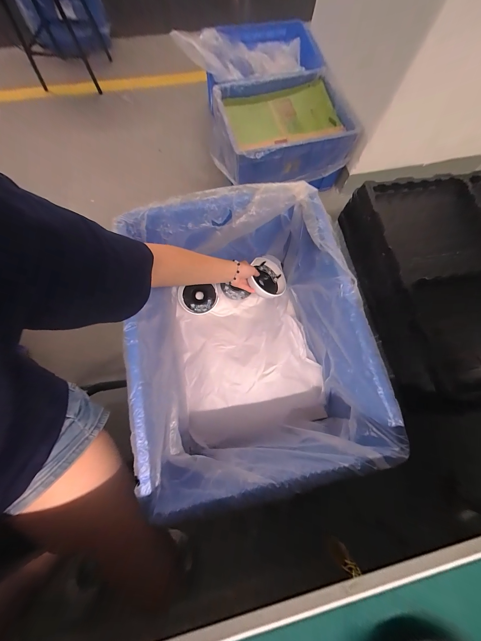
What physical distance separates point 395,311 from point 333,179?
3.263ft

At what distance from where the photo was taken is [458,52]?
2.159 ft

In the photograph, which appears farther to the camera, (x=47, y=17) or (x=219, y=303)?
(x=47, y=17)

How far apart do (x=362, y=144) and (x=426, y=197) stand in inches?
21.27

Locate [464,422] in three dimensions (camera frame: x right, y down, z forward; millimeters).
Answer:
(419, 190, 433)

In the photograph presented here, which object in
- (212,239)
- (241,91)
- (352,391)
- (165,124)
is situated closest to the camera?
(352,391)

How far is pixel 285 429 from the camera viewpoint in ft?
1.68

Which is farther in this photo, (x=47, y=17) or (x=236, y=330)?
(x=47, y=17)

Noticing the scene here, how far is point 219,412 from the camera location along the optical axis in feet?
2.18

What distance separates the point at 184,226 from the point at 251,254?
243 mm

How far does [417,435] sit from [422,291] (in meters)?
0.29

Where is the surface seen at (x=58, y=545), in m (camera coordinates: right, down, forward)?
(-0.298, 0.368, 0.378)

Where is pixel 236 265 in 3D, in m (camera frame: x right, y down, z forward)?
(-0.008, -0.123, 0.514)

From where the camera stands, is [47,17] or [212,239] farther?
[47,17]

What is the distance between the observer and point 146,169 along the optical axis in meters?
1.51

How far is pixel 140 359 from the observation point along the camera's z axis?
38.6cm

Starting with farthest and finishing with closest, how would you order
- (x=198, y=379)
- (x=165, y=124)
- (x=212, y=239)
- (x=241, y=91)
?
(x=165, y=124) → (x=241, y=91) → (x=198, y=379) → (x=212, y=239)

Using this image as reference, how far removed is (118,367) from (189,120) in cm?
134.4

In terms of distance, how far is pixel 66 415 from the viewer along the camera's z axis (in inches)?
15.55

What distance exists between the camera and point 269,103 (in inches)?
42.02

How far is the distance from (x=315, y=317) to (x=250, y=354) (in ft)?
0.63

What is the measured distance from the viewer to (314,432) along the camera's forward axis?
0.46 metres

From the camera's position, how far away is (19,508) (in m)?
0.35
